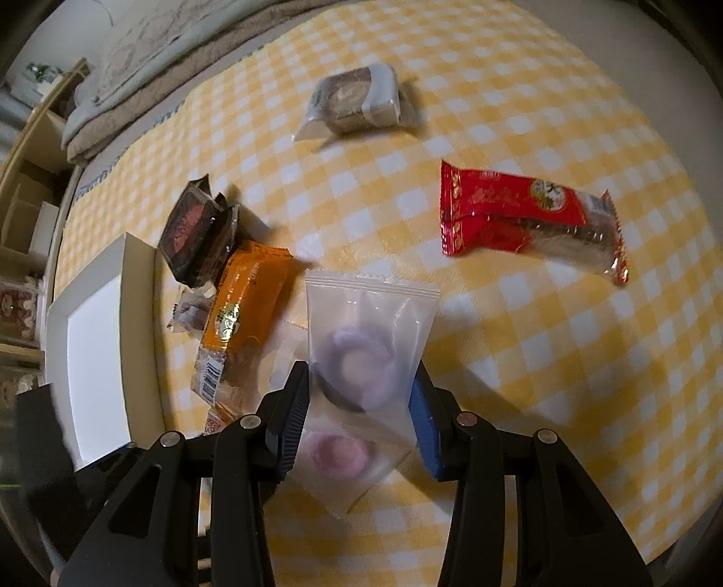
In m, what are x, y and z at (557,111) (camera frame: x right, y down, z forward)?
(0.177, -0.162, 0.153)

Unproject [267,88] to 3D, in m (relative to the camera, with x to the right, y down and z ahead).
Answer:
(-0.104, -0.248, 0.252)

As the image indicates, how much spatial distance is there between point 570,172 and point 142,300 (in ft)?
1.310

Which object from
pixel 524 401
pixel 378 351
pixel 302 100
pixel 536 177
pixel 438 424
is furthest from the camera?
pixel 302 100

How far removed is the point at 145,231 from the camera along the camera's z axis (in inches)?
11.08

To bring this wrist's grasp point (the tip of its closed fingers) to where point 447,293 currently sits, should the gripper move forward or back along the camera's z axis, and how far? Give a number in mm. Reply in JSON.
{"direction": "forward", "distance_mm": 31}

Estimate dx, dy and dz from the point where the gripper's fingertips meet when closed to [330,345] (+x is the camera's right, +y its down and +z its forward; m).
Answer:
(-0.011, -0.017, -0.016)

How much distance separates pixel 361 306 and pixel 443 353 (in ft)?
0.249

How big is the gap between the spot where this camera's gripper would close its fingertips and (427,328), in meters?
0.046

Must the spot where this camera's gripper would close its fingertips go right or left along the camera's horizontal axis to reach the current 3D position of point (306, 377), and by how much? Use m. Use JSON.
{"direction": "left", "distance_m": 0.021}

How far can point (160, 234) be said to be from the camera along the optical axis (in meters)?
0.266

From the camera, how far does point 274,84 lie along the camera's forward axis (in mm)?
251

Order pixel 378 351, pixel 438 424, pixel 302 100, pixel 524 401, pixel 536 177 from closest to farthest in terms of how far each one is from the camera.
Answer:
pixel 438 424 < pixel 378 351 < pixel 524 401 < pixel 536 177 < pixel 302 100

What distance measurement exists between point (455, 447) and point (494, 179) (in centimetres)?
14.2

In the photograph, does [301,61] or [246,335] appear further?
[301,61]

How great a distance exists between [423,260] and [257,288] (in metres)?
0.106

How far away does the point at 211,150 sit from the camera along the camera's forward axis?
10.20 inches

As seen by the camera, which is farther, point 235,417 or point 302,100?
point 302,100

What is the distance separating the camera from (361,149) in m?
0.198

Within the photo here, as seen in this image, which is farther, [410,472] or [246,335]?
[246,335]

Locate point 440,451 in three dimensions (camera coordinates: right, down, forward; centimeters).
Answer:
(2.4, 4.3, 6.7)

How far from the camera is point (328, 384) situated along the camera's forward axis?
0.117m

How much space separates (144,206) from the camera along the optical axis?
296 mm

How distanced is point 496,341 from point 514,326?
0.014 meters

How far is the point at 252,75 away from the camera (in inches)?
10.60

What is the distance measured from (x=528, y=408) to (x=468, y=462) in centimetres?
10.8

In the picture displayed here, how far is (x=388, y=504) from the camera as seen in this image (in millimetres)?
141
